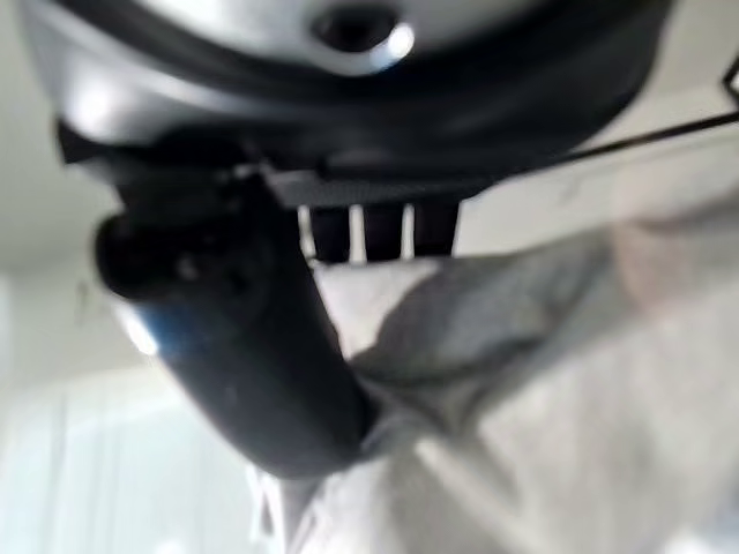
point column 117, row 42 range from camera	0.040 m
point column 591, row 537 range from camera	0.090 m
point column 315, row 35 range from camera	0.041 m
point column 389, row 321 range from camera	0.106 m
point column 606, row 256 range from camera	0.099 m
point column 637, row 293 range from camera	0.097 m
